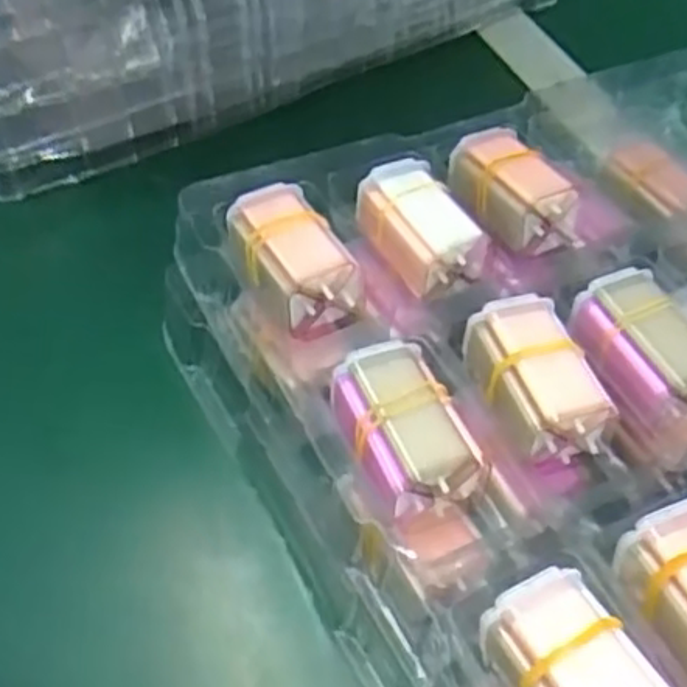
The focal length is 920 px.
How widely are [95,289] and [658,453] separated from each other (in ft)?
1.299

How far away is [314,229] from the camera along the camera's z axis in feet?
1.208

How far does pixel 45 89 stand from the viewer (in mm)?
447

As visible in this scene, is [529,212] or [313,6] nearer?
[529,212]

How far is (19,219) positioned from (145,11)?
0.628 feet

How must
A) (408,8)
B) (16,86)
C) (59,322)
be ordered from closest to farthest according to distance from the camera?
(16,86) → (408,8) → (59,322)

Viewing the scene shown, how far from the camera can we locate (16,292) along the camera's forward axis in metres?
0.640

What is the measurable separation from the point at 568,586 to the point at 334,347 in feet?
0.446

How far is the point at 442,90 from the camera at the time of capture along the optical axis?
2.007 feet

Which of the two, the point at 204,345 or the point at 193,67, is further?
the point at 193,67

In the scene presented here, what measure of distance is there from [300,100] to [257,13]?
65 millimetres

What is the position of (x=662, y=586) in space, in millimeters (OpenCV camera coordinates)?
(97, 74, 277)

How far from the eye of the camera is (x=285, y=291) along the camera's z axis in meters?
0.359

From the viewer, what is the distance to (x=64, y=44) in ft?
1.411

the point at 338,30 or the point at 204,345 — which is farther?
the point at 338,30

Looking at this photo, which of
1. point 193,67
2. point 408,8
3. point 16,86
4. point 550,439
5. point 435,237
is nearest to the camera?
point 550,439

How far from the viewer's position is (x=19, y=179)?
476 millimetres

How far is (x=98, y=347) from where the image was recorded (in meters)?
0.658

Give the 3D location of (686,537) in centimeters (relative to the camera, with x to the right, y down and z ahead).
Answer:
(10.7, 6.1, 28.4)

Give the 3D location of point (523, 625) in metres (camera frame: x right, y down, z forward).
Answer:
(0.052, 0.082, 0.266)

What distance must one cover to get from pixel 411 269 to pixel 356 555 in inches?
4.98

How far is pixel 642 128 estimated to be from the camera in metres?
0.486

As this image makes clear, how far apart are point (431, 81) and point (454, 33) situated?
3.4cm
